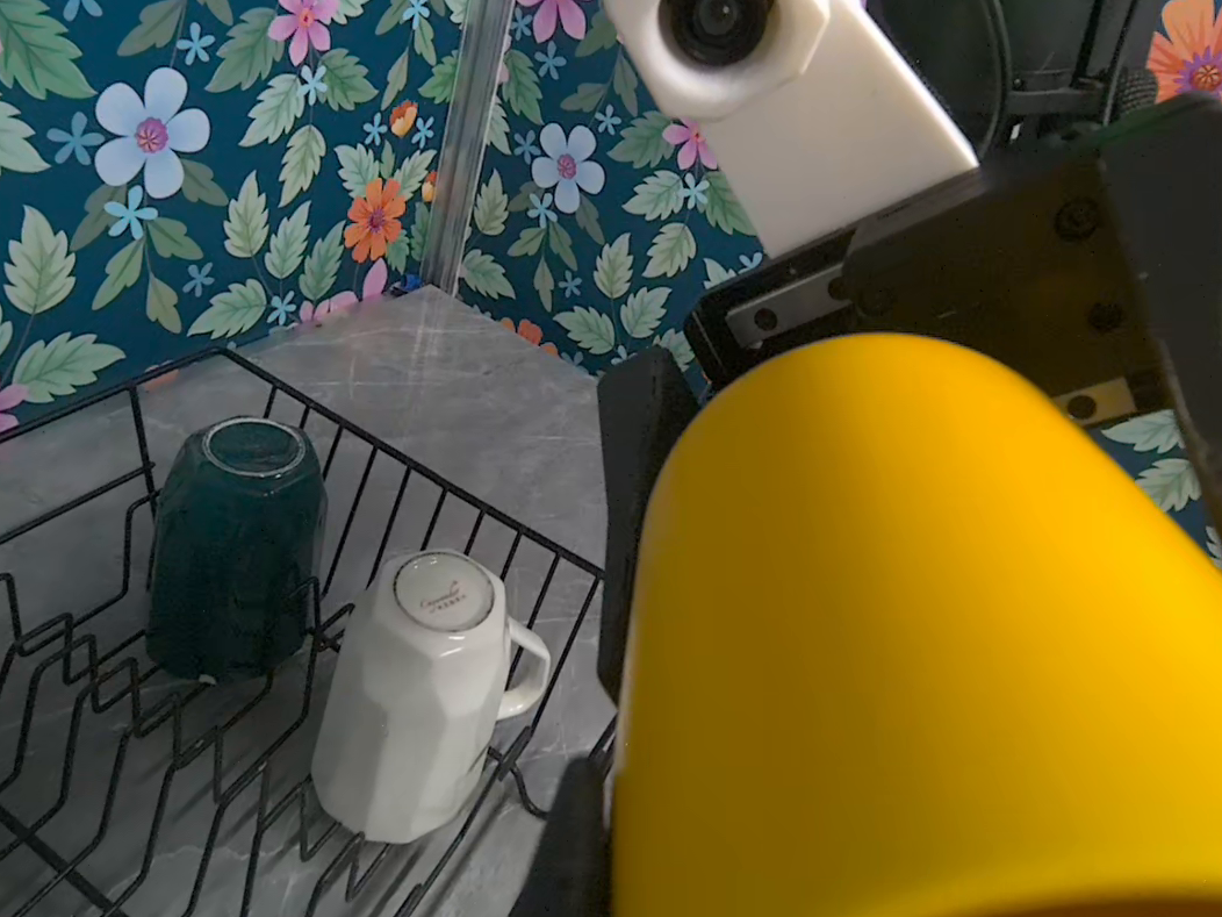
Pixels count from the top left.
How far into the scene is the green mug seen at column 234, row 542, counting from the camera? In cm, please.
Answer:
37.9 cm
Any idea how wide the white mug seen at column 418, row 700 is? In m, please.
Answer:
0.085 m
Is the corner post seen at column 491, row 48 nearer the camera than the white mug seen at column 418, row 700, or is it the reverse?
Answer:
the white mug
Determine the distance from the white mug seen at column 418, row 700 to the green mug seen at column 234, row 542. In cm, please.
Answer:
12.3 cm
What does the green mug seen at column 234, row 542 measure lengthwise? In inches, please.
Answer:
5.1 in
